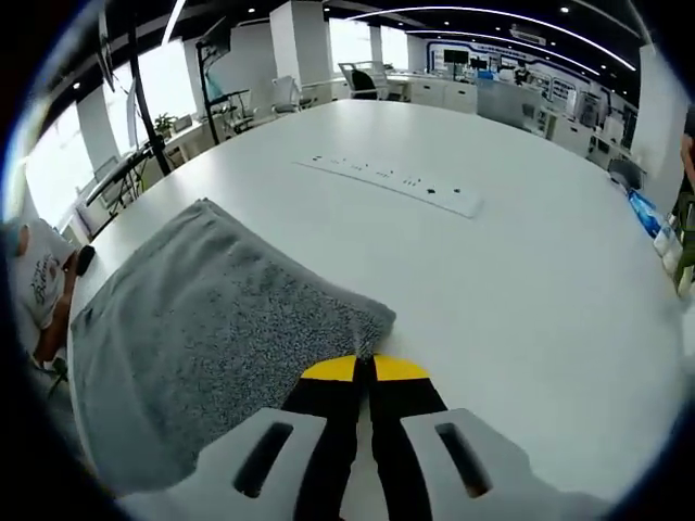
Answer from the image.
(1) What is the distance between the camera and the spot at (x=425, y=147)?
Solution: approximately 36.3 cm
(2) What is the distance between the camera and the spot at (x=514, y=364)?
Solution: approximately 11.5 cm
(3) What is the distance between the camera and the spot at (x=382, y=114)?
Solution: approximately 57.1 cm
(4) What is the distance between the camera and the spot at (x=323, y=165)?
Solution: approximately 33.0 cm
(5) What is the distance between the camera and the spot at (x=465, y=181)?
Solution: approximately 27.3 cm
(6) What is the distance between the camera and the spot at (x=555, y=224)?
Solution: approximately 20.5 cm
